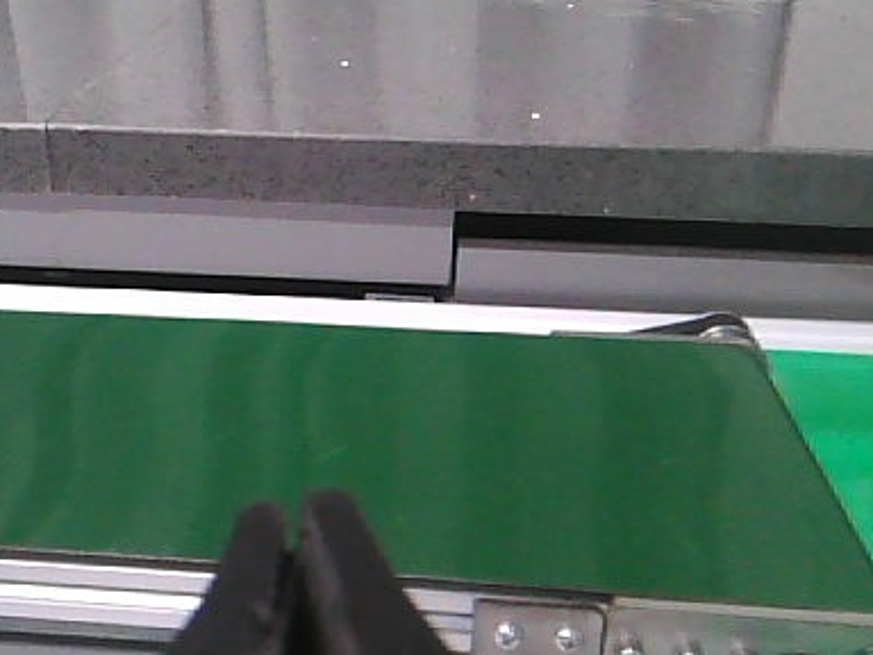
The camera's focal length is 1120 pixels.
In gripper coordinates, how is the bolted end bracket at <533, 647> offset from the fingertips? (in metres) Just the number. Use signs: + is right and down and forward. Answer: [0.062, 0.126, 0.149]
